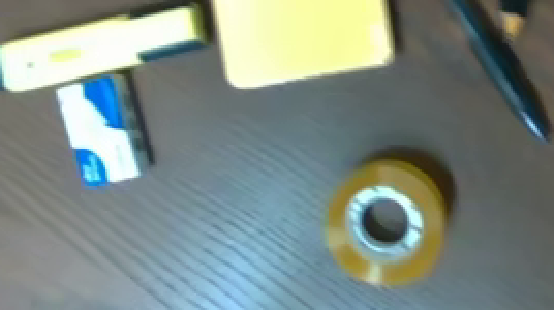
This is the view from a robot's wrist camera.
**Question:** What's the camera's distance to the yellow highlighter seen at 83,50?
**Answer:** 33.2 centimetres

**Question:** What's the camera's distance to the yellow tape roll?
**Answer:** 30.8 centimetres

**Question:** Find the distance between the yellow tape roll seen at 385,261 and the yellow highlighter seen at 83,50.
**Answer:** 17.9 centimetres

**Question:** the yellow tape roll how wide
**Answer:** 5.2 centimetres

